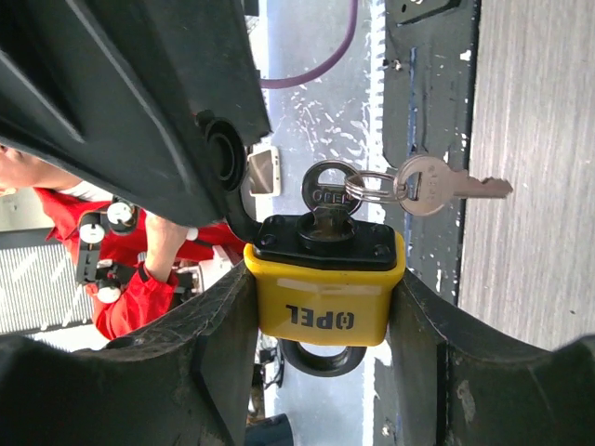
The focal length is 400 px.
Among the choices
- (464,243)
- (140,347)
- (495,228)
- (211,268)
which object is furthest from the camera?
(211,268)

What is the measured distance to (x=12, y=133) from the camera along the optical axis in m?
0.092

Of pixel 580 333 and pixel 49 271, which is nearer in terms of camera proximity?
pixel 580 333

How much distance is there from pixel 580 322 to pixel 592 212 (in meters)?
0.060

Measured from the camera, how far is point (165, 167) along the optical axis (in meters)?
0.094

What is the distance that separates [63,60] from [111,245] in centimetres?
110.6

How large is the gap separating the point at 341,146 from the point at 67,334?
3.156 meters

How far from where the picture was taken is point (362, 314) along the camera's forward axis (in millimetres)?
123

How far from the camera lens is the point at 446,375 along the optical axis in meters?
0.065

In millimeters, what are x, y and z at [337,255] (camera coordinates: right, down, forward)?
(12, 10, 118)

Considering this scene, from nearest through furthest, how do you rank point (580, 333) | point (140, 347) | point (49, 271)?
1. point (140, 347)
2. point (580, 333)
3. point (49, 271)

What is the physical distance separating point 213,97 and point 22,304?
332.3 centimetres

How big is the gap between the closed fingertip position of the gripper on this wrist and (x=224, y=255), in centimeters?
92.5

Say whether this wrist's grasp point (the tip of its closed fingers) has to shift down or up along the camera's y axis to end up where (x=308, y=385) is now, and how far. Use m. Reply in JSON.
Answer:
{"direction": "down", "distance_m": 0.237}

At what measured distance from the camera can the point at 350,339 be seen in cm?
13.0

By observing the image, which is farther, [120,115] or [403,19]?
[403,19]

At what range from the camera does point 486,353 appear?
0.064 meters

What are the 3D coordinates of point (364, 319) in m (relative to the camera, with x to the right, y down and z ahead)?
(0.021, 0.030, 0.124)

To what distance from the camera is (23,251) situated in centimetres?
281.6

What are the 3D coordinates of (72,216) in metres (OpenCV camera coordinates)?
(-0.576, -0.018, 1.088)

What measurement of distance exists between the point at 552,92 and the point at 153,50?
20.9 centimetres

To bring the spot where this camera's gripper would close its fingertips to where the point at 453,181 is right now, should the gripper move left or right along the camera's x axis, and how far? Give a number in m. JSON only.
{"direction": "right", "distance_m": 0.040}

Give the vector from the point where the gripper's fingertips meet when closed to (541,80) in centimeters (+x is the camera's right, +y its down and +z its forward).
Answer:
(12.3, -9.6, 5.9)

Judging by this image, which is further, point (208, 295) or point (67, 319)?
point (67, 319)

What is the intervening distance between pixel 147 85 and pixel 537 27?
0.721ft

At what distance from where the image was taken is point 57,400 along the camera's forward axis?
1.71 inches

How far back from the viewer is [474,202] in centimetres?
26.4
